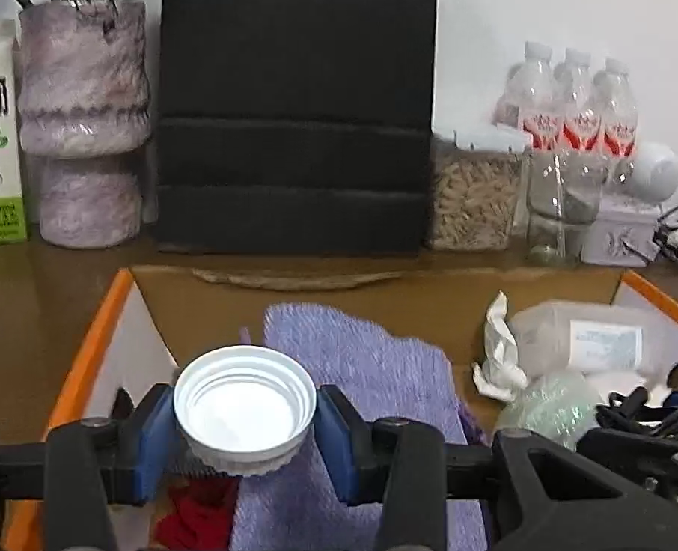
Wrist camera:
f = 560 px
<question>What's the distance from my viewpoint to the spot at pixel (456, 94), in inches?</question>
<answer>24.5 inches</answer>
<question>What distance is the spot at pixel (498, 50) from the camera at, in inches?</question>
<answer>24.0 inches</answer>
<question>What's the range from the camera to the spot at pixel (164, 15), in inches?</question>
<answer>17.5 inches</answer>
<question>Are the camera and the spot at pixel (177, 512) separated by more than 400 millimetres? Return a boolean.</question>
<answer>false</answer>
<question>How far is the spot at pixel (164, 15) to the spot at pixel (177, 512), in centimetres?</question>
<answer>42.0 centimetres</answer>
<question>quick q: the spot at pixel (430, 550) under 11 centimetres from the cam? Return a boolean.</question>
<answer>true</answer>
